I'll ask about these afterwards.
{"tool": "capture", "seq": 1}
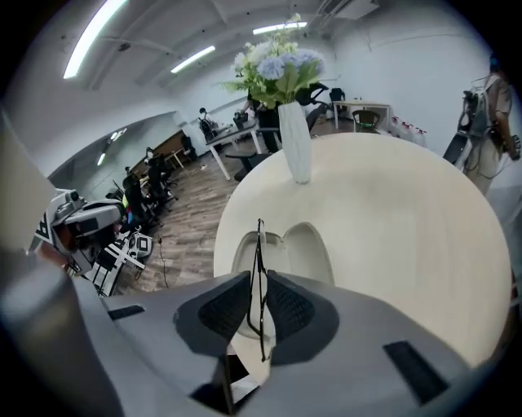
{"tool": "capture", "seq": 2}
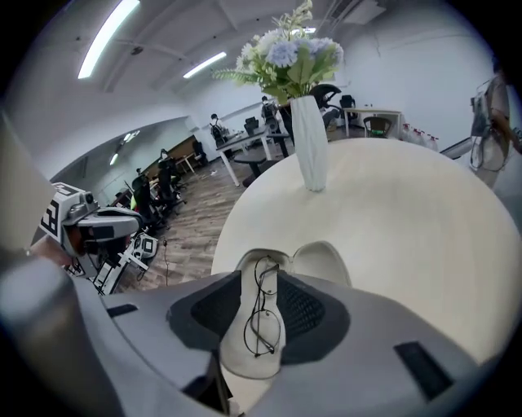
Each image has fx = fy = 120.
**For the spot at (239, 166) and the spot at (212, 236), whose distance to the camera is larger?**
the spot at (239, 166)

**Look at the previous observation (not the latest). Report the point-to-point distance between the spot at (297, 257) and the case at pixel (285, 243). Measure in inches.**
1.4 inches

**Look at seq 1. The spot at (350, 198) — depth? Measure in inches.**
9.7 inches

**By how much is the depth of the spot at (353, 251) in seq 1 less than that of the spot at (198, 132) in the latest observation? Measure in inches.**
146.3 inches

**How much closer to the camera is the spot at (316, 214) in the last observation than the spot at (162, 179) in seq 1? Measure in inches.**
99.5 inches

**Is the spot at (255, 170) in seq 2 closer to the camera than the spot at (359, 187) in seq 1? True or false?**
false

